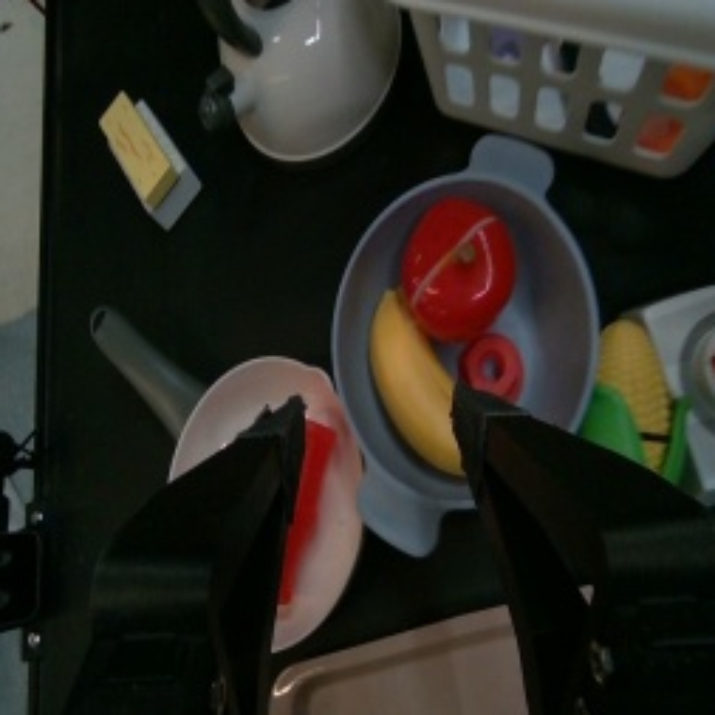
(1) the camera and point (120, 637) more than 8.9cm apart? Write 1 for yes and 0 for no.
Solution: 0
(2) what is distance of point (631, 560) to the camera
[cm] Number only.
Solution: 7.0
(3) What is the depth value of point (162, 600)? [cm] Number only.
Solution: 7.0
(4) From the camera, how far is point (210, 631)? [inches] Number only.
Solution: 2.8
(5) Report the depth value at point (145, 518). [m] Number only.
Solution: 0.081
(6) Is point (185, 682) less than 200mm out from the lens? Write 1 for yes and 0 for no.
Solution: 1
